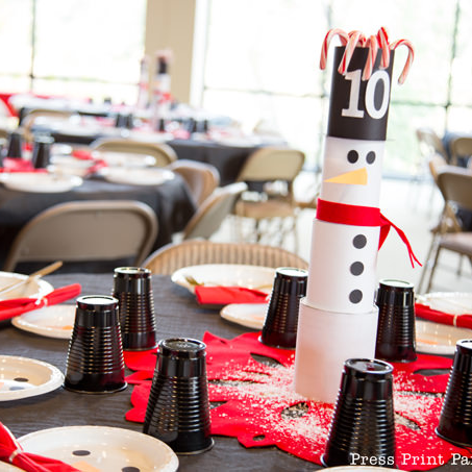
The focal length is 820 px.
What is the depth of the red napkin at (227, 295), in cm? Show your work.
Opposite edges: (194, 294), (268, 296)
Physical size ~ 13.9 cm
Apparent size = sqrt((268 - 194)**2 + (296 - 294)**2) = 74 px
Depth = focal length * physical size / apparent size = 820 * 13.9 / 74 = 154.0 cm
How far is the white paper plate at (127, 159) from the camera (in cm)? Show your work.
Opposite edges: (93, 157), (155, 162)
Physical size ~ 28.1 cm
Apparent size = sqrt((155 - 93)**2 + (162 - 157)**2) = 62 px
Depth = focal length * physical size / apparent size = 820 * 28.1 / 62 = 371.6 cm
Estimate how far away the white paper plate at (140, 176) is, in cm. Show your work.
Opposite edges: (97, 174), (174, 175)
Physical size ~ 29.4 cm
Apparent size = sqrt((174 - 97)**2 + (175 - 174)**2) = 77 px
Depth = focal length * physical size / apparent size = 820 * 29.4 / 77 = 313.1 cm
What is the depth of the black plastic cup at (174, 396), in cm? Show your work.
Opposite edges: (170, 338), (179, 454)
Physical size ~ 12.8 cm
Apparent size = sqrt((179 - 170)**2 + (454 - 338)**2) = 116 px
Depth = focal length * physical size / apparent size = 820 * 12.8 / 116 = 90.5 cm
